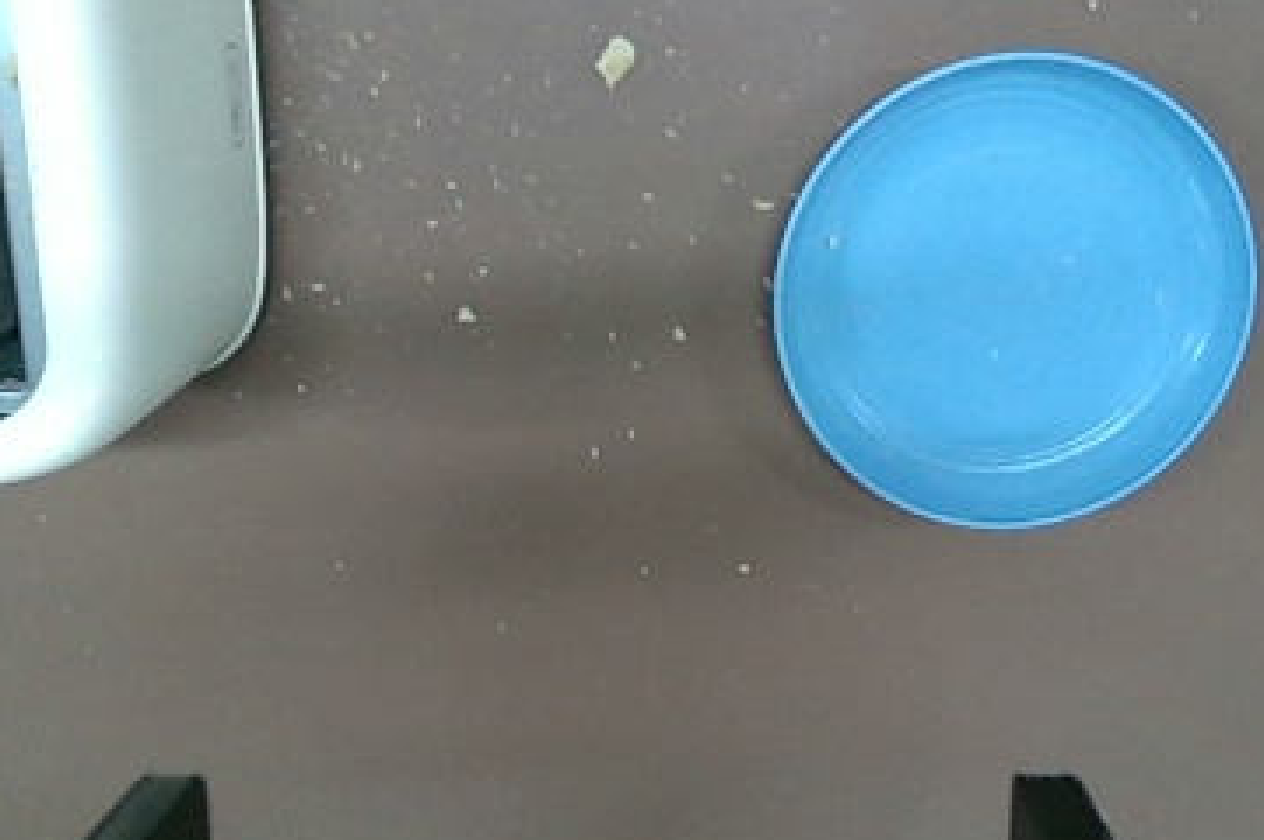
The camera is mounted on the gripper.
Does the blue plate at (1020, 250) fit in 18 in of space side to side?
Yes.
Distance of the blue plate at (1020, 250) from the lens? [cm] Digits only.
56.8
